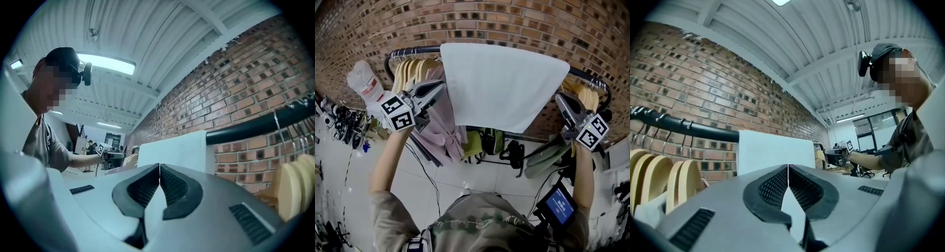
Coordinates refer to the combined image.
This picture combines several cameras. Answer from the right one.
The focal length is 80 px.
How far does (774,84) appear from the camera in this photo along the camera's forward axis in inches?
40.23

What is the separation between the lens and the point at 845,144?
36.1 centimetres

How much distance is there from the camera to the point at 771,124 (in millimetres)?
803

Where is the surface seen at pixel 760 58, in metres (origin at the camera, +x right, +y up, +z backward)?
(-0.446, 1.136, -1.028)

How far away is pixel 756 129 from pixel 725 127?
9.47 inches

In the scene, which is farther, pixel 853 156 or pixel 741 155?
pixel 853 156

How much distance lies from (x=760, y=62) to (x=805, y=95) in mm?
1521

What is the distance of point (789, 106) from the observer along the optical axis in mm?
1206

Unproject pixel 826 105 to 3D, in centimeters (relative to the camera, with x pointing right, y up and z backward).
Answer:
(133.9, 71.8, -249.8)

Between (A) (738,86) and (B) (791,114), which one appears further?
(B) (791,114)

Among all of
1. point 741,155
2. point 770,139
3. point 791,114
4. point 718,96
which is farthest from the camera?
point 791,114

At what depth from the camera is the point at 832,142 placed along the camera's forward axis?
11.743ft

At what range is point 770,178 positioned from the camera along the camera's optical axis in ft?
0.234

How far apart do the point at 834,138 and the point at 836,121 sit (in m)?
0.892

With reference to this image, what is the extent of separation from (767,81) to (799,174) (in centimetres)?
107.1

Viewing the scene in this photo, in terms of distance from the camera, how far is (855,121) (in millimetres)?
3278

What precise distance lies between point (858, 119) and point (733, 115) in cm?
486.7

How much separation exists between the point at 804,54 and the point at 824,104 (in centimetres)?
179.5

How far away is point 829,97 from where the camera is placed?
2194 millimetres

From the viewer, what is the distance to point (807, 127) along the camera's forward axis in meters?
1.629

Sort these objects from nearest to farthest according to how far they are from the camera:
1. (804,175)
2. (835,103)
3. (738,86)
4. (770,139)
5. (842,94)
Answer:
(804,175)
(770,139)
(738,86)
(842,94)
(835,103)

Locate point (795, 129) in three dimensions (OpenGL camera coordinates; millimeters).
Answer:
(118, -47, -1179)
